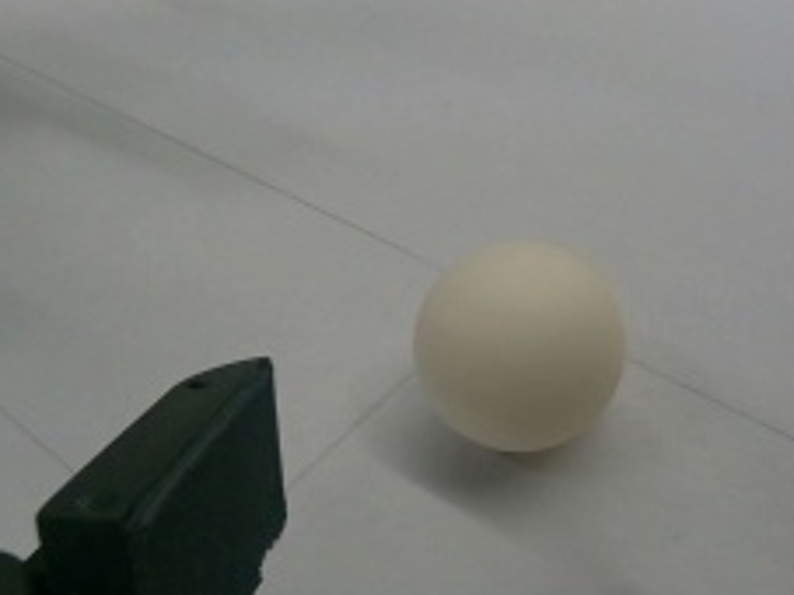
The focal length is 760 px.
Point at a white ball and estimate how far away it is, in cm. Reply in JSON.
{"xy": [519, 334], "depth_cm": 12.7}
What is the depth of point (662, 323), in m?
0.179
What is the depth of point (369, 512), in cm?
14.6
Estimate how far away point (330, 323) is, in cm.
18.1
